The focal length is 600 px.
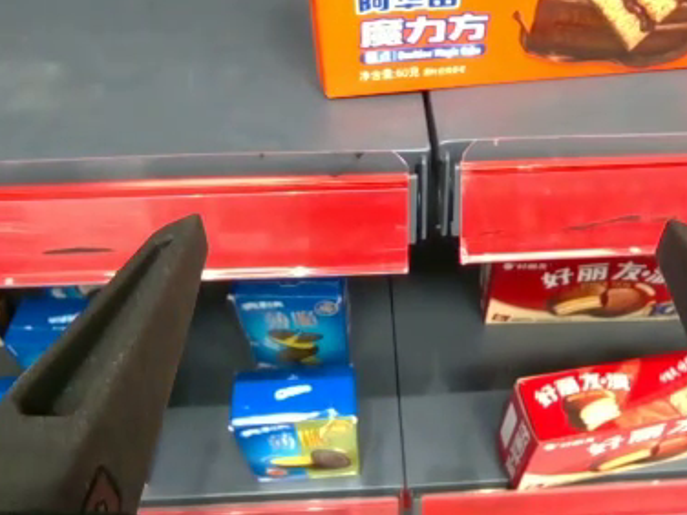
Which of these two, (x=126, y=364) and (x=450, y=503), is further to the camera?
(x=450, y=503)

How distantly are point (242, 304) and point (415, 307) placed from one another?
0.682 feet

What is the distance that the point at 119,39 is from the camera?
0.28 metres

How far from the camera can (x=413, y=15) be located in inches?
8.56

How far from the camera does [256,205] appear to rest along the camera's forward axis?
227 mm

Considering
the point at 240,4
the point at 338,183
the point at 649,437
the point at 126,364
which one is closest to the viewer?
the point at 126,364

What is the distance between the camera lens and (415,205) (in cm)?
23.2

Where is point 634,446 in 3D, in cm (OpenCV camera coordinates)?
(24.4, 15.8, 47.8)

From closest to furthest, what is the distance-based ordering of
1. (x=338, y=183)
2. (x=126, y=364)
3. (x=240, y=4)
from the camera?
(x=126, y=364) → (x=338, y=183) → (x=240, y=4)

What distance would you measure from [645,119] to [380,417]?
427mm

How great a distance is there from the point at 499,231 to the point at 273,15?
152mm

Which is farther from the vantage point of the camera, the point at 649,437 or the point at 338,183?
the point at 649,437

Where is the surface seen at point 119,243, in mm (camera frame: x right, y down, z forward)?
(-85, -5, 237)

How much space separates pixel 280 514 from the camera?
551mm

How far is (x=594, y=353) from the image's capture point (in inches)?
23.70

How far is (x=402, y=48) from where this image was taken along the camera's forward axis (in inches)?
8.95

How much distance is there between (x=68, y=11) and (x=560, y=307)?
503mm

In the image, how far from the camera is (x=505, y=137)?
22.0 centimetres

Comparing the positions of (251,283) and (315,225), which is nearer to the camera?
(315,225)

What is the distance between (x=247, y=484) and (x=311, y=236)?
1.286ft

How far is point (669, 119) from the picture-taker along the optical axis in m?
0.22

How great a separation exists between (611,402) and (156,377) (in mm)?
447

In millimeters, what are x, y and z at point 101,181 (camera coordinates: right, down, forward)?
(-90, -28, 231)
